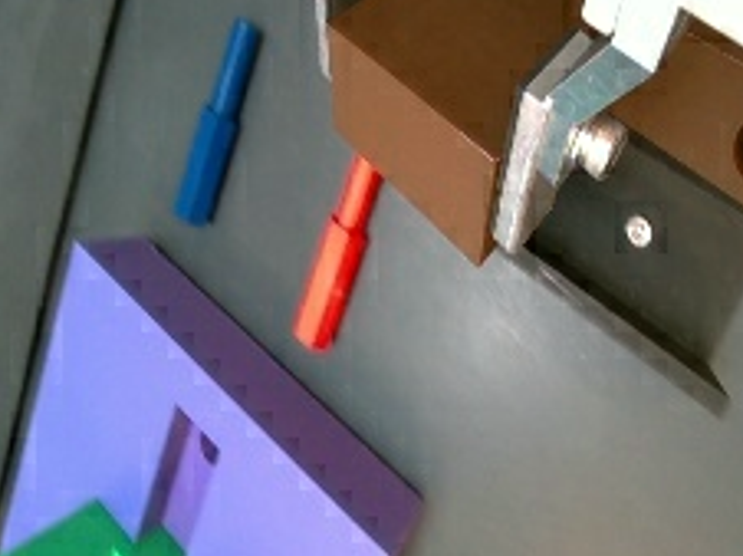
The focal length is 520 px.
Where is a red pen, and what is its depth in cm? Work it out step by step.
Position in the image: (336, 268)
Edges: (319, 248), (360, 261)
Apparent size = √((360 − 319)² + (261 − 248)²) = 43 px
Real size ≈ 2.3 cm
Distance from the camera = focal length × real size ÷ apparent size = 520 × 2.3 ÷ 43 = 27.8 cm
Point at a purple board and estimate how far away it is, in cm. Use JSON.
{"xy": [156, 403], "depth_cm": 28.8}
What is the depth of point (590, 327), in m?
0.254
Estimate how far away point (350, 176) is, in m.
0.283
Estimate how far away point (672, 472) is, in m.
0.243
